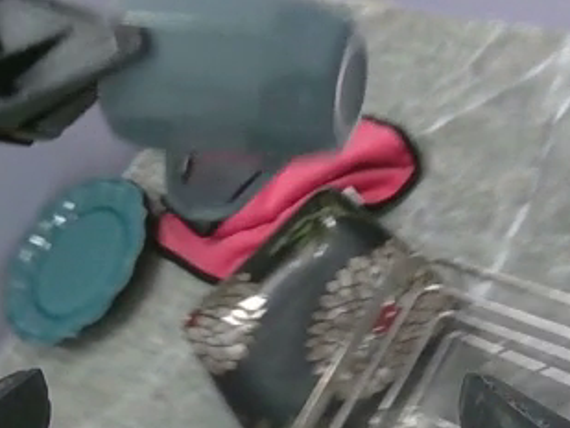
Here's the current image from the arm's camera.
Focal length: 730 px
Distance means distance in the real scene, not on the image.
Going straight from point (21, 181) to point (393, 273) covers 0.47 m.
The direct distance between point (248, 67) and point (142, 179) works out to 0.55 m.
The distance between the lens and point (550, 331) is 0.51 m.
